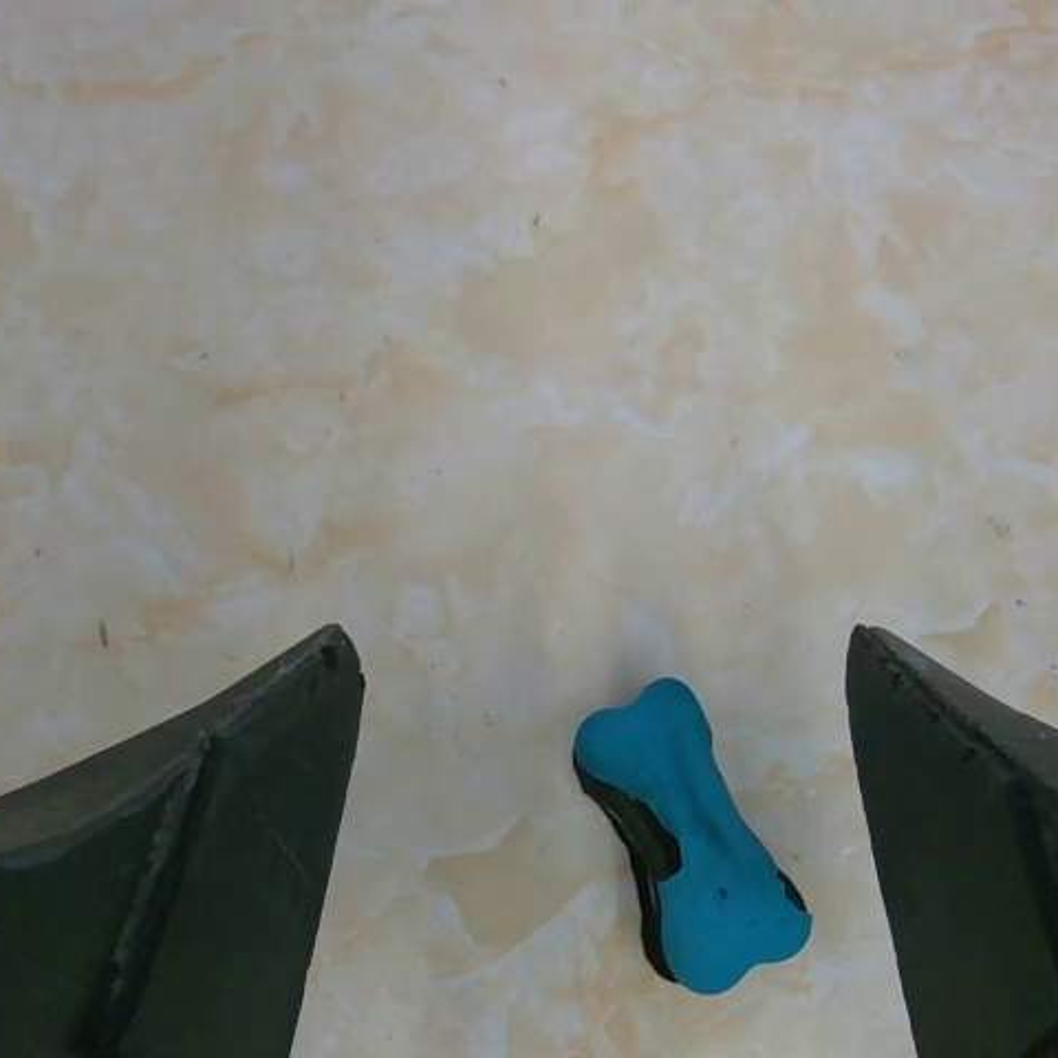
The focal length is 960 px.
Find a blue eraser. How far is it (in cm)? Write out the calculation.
Location: (726, 915)
Edge pixels: (611, 707), (747, 971)
Size in the image = √((747 − 611)² + (971 − 707)²) = 297 px
Physical size ≈ 7.0 cm
Depth = focal length × physical size / size in the image = 960 × 7.0 / 297 = 22.6 cm
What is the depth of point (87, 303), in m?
0.309
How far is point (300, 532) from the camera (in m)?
0.283
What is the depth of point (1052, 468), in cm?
29.3
